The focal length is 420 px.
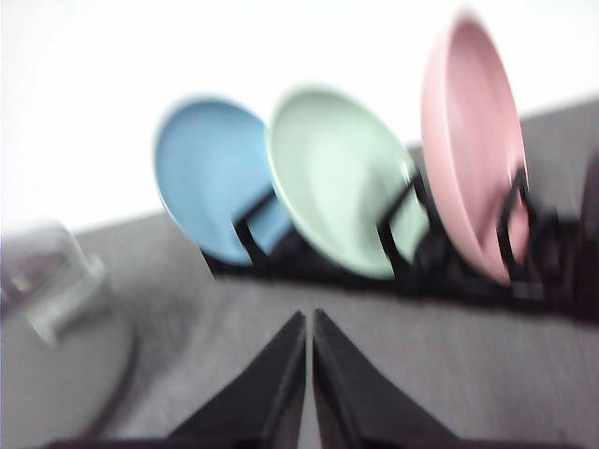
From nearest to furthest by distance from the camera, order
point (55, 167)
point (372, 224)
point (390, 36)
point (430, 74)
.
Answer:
point (430, 74) < point (372, 224) < point (390, 36) < point (55, 167)

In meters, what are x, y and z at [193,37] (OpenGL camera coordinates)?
(-0.183, 0.298, -0.682)

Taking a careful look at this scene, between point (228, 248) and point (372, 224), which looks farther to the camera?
point (228, 248)

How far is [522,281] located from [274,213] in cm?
30.5

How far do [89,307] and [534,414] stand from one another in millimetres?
323

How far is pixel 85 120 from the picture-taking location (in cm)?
77.9

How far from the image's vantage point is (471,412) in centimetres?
27.4

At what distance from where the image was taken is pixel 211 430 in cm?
6.8

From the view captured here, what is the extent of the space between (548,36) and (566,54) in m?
0.04

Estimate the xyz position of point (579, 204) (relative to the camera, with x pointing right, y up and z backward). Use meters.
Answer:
(0.275, 0.019, -0.431)

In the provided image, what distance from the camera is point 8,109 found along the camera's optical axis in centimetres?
78.8

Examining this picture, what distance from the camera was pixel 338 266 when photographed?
0.42 meters

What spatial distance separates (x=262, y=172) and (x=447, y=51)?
32.6 centimetres

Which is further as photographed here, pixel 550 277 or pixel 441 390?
pixel 550 277

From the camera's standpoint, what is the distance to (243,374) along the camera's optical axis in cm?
8.7

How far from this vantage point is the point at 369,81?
68.0 centimetres

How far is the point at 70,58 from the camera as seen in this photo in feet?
2.38

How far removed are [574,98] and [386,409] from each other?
0.74 m

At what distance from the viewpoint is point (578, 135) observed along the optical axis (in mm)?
561

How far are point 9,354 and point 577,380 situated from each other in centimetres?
38.0

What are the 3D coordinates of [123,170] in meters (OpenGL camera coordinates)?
(-0.357, 0.102, -0.822)

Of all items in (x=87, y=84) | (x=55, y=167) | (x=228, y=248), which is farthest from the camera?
(x=55, y=167)

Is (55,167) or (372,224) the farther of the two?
(55,167)
